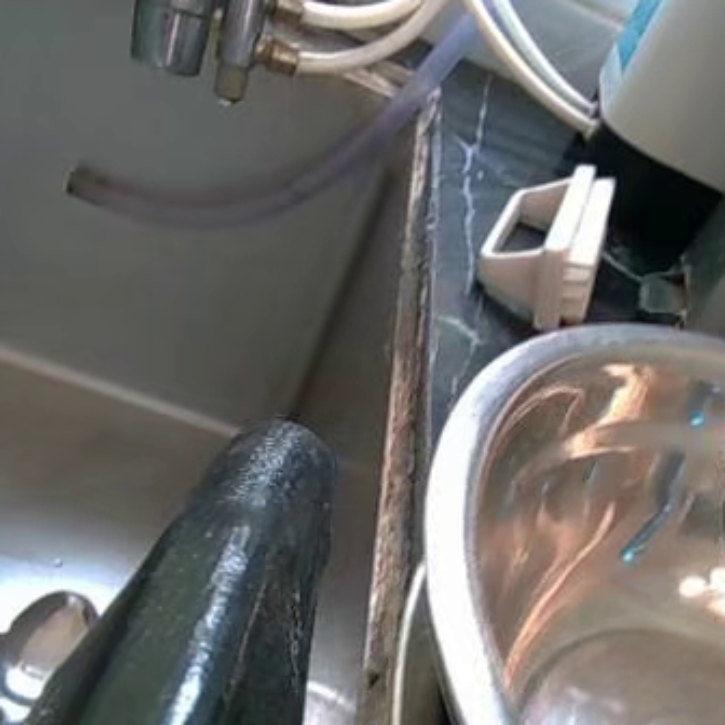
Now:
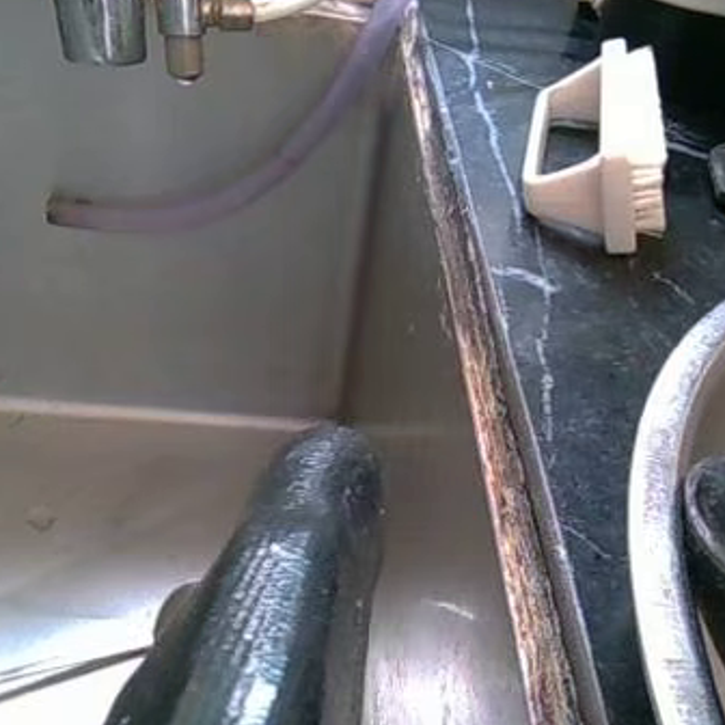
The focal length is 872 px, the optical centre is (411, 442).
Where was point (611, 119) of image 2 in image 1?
[563, 223]
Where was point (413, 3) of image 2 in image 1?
[436, 92]
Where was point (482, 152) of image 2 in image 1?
[456, 225]
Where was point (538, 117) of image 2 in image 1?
[509, 209]
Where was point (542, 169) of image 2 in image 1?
[499, 249]
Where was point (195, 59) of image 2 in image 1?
[239, 86]
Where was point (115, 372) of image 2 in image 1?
[87, 341]
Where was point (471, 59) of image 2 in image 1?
[471, 151]
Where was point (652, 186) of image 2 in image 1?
[580, 284]
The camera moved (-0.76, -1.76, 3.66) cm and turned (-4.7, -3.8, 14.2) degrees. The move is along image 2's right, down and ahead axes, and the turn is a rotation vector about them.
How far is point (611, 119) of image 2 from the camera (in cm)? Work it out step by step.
Same point in image 1: (563, 223)
Lens distortion: small
Corrected for the turn = (563, 223) rotated by (4.7, 3.8, -14.2) degrees = (558, 103)
Shift in x = 558 - 611 = -53 px
Pixels from centre = 558 - 411 = 147 px
Depth = (focal length * move right - pixels from centre * move ahead) / shift = (872 * (-0.76) - 147 * 3.66) / (-53) = (-662.72 - 538.02) / (-53) = -1200.74 / (-53) = 22.7 cm
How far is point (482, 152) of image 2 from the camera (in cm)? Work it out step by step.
Same point in image 1: (456, 225)
Lens distortion: small
Corrected for the turn = (456, 225) rotated by (4.7, 3.8, -14.2) degrees = (450, 135)
Shift in x = 450 - 482 = -32 px
Pixels from centre = 450 - 411 = 39 px
Depth = (focal length * move right - pixels from centre * move ahead) / shift = (872 * (-0.76) - 39 * 3.66) / (-32) = (-662.72 - 142.74) / (-32) = -805.46 / (-32) = 25.2 cm
